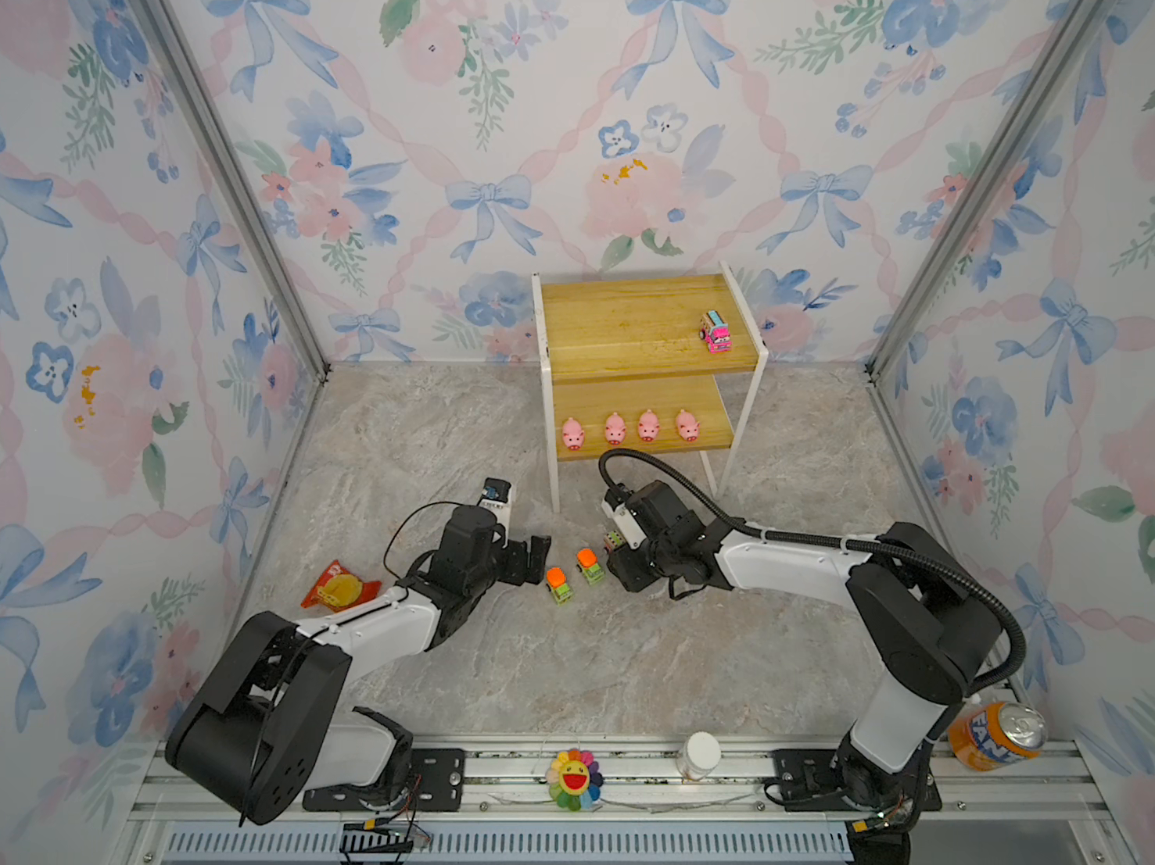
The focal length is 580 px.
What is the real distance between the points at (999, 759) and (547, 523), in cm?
67.2
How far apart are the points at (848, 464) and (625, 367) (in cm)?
55.9
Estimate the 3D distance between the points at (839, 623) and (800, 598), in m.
0.06
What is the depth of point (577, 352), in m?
0.79
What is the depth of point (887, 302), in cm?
113.3
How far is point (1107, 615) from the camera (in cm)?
72.8
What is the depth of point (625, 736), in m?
0.81
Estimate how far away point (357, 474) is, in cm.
106.2
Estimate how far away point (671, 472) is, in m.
0.69
